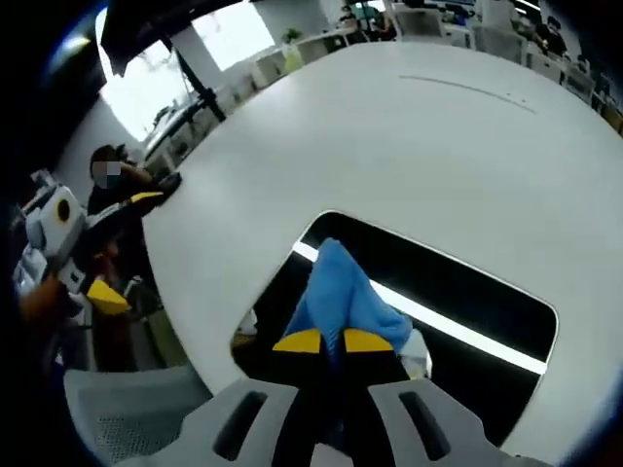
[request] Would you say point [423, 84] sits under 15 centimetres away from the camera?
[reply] No
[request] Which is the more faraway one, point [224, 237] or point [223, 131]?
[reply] Point [223, 131]
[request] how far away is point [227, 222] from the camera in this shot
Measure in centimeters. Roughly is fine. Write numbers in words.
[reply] Twenty-three centimetres
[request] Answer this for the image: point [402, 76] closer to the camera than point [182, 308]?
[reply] No
